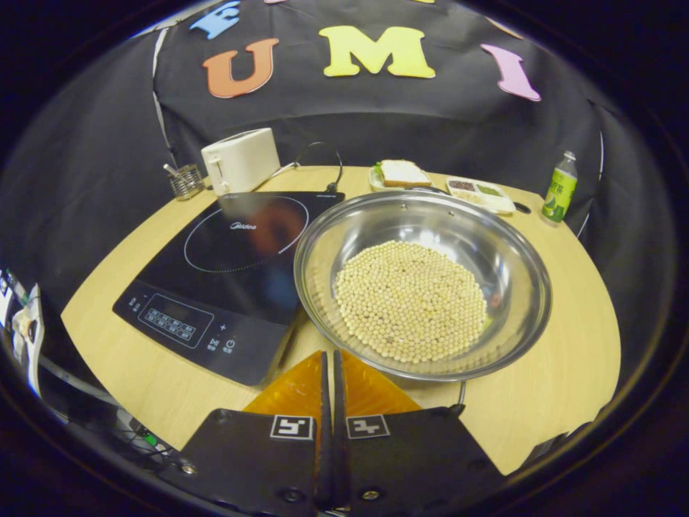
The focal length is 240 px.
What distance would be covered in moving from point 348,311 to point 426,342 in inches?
3.58

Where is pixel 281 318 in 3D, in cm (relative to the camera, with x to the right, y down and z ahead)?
(-5.8, 6.3, 20.2)

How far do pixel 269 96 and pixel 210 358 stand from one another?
864mm

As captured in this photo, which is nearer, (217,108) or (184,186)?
(184,186)

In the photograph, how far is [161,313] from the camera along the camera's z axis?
0.193 meters

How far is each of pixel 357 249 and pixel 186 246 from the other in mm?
251

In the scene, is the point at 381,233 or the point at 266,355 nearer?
the point at 266,355

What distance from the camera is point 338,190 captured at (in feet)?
1.723

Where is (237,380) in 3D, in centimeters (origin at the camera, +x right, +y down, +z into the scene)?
(-8.7, 11.5, 15.1)

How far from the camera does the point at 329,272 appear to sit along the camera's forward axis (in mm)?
273

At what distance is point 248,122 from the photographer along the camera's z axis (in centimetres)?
64.4

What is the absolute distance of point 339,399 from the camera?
85 millimetres

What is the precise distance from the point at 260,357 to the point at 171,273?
188mm

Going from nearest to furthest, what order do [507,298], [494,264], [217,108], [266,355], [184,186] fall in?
[266,355]
[507,298]
[494,264]
[184,186]
[217,108]

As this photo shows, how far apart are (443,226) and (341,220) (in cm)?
15.0

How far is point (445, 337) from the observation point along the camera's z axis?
213 mm

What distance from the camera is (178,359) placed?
0.197m

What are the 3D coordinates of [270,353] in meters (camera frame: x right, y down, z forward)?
(-0.062, 0.092, 0.174)

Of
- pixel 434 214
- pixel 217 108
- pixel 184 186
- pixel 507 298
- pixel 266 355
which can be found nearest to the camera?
pixel 266 355

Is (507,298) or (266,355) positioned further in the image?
(507,298)

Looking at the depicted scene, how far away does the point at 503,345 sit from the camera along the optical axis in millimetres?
166

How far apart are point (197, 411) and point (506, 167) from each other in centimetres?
103.6

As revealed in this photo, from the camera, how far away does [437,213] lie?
31.5 cm
